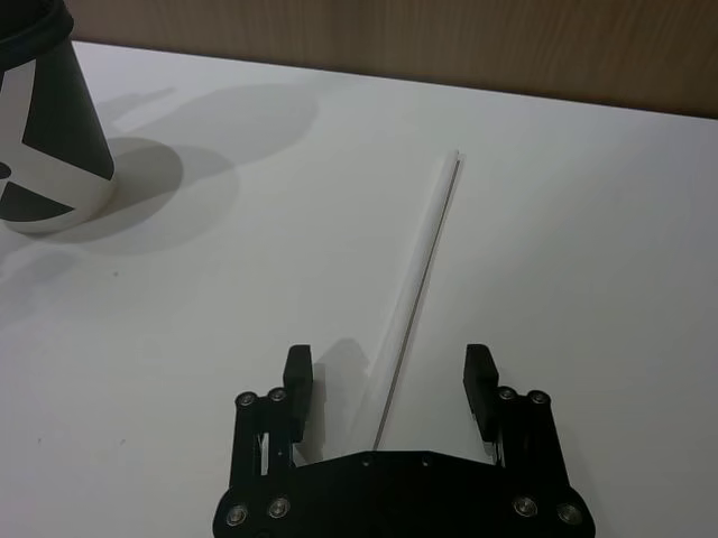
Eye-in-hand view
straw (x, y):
(421, 280)
